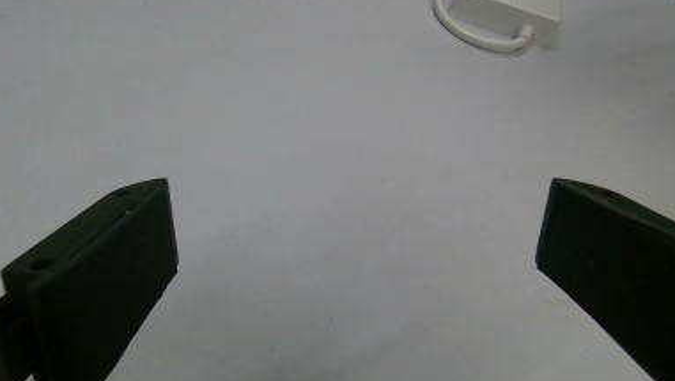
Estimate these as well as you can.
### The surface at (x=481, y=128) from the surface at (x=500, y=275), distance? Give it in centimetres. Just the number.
10.0

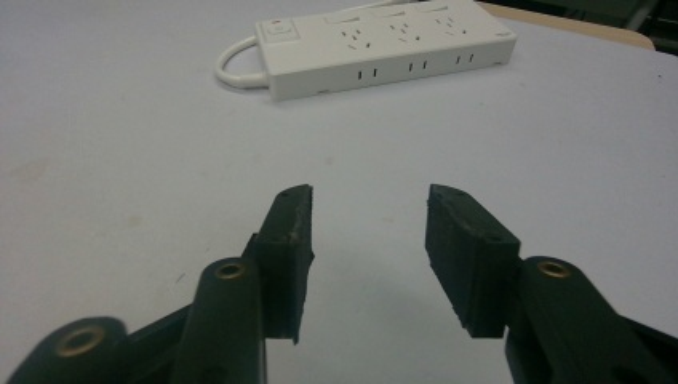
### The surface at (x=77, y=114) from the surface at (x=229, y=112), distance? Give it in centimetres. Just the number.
11.3

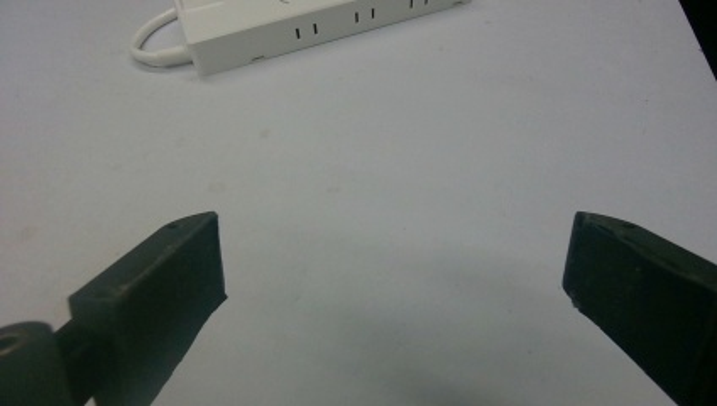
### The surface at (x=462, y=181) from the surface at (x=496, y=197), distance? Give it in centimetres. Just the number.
1.7

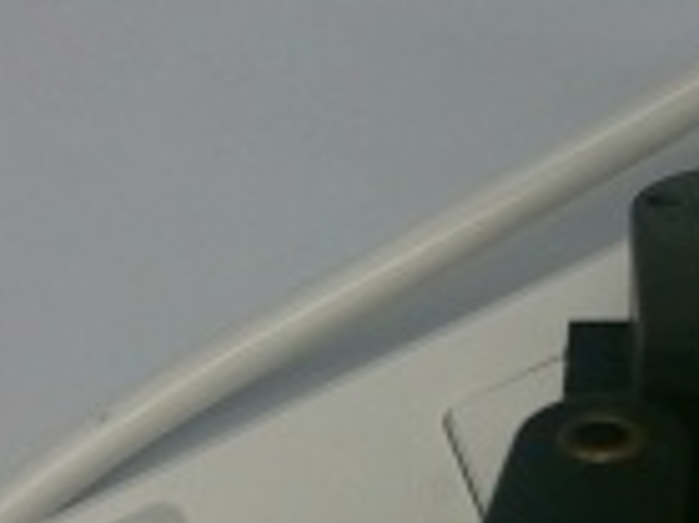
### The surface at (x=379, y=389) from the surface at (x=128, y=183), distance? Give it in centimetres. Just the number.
6.7

